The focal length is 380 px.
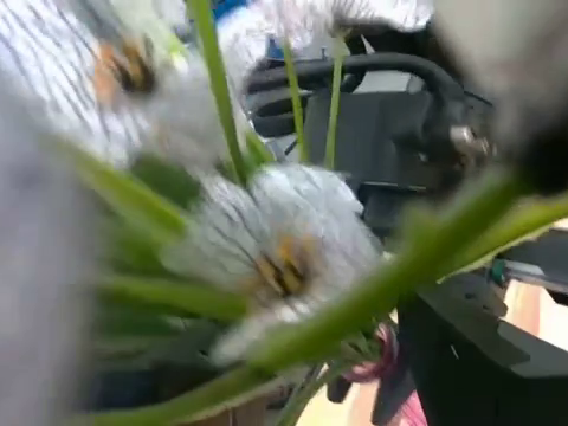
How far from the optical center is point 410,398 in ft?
0.56

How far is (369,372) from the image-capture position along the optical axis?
6.72 inches

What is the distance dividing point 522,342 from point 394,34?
0.464 feet

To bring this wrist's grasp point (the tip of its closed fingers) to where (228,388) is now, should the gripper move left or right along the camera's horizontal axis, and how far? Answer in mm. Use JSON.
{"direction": "left", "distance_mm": 25}

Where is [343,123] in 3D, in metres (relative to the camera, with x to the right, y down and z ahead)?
(0.023, -0.034, 0.147)

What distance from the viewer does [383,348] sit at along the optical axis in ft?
0.55

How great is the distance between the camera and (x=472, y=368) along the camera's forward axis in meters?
0.07

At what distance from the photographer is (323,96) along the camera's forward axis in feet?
0.51

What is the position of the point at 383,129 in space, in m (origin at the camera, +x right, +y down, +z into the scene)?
(0.036, -0.030, 0.135)

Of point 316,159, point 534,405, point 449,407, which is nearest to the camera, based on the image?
point 534,405

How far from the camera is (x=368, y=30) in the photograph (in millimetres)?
162

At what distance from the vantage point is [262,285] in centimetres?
8.6

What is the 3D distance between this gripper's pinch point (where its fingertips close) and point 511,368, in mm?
56

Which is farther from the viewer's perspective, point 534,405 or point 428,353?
point 428,353

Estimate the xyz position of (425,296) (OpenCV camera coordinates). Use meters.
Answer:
(0.032, 0.019, 0.085)

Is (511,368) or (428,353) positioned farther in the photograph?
(428,353)

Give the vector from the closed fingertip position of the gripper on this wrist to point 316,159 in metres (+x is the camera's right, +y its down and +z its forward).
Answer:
(-0.004, -0.041, 0.045)

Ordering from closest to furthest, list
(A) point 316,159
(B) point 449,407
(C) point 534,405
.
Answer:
(C) point 534,405
(B) point 449,407
(A) point 316,159

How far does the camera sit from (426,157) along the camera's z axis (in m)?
0.15

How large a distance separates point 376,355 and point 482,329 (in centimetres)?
10.9

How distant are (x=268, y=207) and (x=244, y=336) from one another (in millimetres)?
29

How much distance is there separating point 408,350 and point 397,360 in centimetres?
8.5

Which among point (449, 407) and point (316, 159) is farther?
point (316, 159)

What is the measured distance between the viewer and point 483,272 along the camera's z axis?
161 mm

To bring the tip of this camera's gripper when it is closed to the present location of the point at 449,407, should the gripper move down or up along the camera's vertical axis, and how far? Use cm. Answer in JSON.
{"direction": "down", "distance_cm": 1.9}
